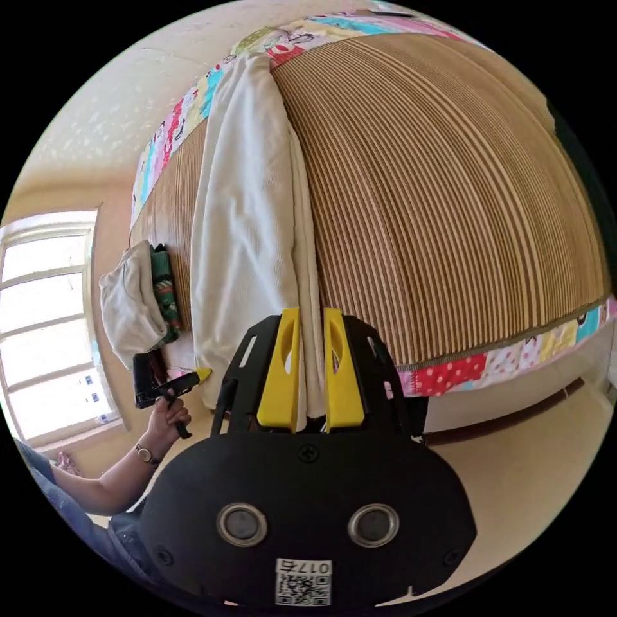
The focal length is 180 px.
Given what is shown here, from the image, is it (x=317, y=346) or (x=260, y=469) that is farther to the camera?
(x=317, y=346)

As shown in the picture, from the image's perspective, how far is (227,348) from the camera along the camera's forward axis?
30.7 centimetres

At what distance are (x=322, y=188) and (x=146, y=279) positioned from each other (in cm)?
44.4

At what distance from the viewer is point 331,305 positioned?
0.24 meters

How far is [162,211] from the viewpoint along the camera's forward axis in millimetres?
423

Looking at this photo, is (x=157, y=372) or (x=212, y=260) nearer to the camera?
(x=212, y=260)

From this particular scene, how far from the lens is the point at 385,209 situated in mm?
179

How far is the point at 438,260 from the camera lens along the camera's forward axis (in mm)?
166

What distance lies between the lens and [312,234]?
22.5 cm

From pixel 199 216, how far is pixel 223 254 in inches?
5.06

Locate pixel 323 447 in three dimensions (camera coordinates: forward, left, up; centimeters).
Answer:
(4.6, -0.5, -3.9)

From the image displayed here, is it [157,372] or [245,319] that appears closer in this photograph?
[245,319]

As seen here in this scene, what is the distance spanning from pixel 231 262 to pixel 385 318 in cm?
25.6

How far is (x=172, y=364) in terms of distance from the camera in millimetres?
496

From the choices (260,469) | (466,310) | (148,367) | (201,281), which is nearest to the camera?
(260,469)

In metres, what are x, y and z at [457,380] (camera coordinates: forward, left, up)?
(0.178, -0.200, -0.084)

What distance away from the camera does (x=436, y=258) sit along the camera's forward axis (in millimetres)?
167

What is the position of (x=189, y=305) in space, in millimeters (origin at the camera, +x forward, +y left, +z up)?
(381, 277, 26)

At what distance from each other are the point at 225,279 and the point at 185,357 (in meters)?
0.30

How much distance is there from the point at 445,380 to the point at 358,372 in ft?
0.66

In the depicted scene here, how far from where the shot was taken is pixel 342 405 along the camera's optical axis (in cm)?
6.4

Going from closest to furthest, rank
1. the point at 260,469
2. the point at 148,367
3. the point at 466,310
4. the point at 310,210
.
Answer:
the point at 260,469 → the point at 466,310 → the point at 310,210 → the point at 148,367

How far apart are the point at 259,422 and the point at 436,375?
0.756ft
